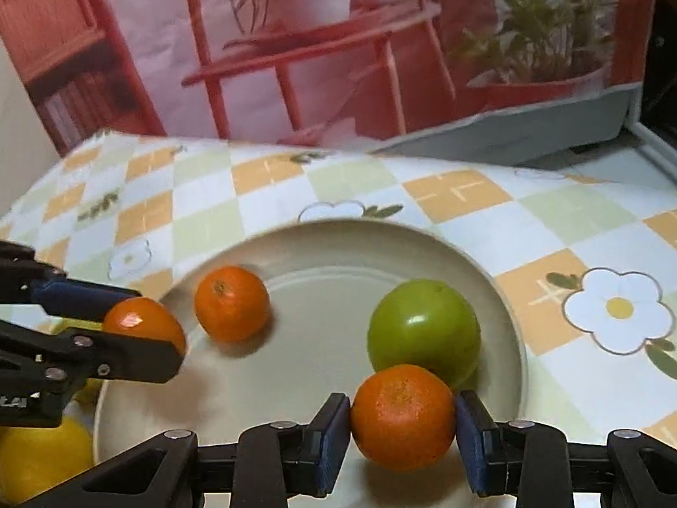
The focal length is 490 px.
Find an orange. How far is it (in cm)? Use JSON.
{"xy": [401, 417], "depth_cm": 13.5}
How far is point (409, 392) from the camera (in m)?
0.139
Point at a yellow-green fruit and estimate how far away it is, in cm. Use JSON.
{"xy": [34, 458], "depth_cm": 15.4}
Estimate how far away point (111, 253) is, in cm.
33.3
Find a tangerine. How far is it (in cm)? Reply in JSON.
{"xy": [138, 317], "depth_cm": 19.3}
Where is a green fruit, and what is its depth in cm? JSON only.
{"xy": [426, 326], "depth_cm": 18.0}
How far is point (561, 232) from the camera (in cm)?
27.0
